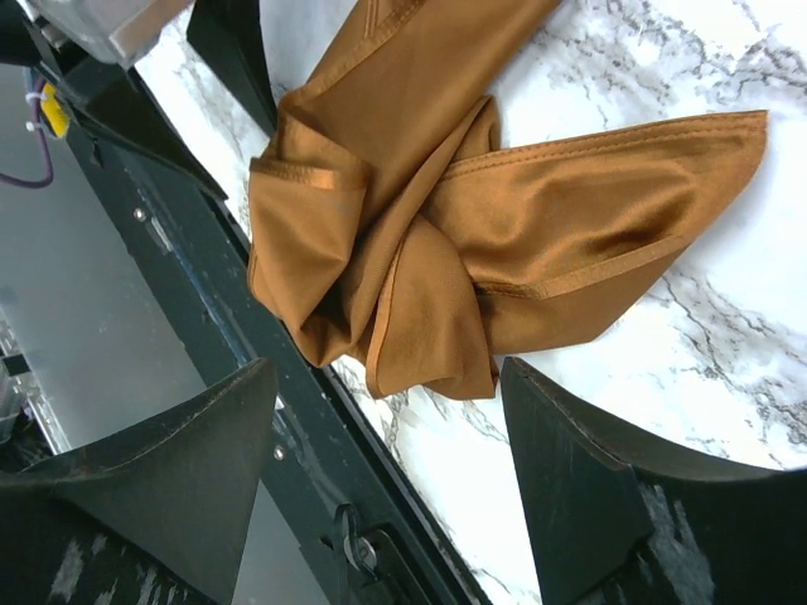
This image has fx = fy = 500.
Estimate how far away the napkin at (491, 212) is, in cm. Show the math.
Actual size ≈ 19.9 cm
Endpoints: (282, 100), (643, 294)
Size in pixels = √((643 - 282)² + (294 - 100)²) = 410 px
Depth = focal length · actual size / size in pixels = 500 · 19.9 / 410 = 24.3 cm
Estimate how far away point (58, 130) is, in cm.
48.3
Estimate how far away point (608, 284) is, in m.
0.197
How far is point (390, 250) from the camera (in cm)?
23.3
